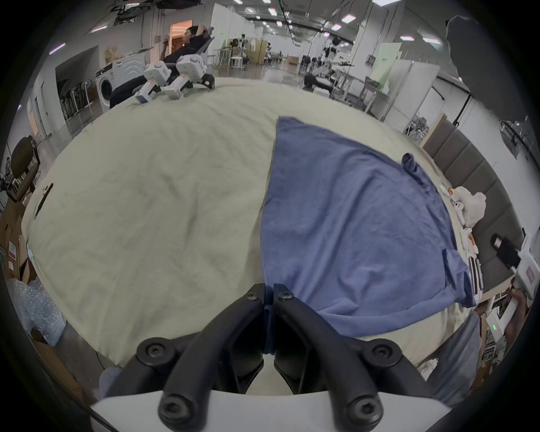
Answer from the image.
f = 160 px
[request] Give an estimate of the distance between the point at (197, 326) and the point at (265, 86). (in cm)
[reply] 71.3 centimeters
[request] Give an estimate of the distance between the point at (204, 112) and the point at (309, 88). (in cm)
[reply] 375.3 centimeters
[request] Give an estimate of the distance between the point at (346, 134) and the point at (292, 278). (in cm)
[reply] 37.2 centimeters
